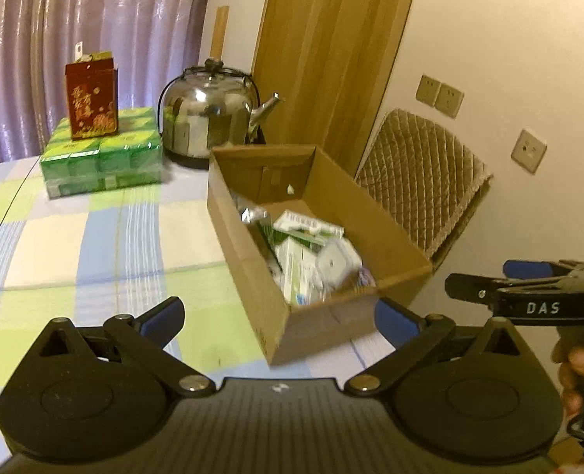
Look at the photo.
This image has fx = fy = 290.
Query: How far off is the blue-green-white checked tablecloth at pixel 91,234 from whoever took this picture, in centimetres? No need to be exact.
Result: Its depth is about 42 cm.
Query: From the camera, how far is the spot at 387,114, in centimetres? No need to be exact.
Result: It's roughly 94 cm from the lens.
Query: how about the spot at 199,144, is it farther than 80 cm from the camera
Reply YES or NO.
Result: NO
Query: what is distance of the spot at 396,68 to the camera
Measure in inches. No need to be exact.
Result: About 33 in.
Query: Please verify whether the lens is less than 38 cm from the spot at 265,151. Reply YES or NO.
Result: NO
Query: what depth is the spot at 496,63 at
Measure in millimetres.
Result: Close to 532 mm.
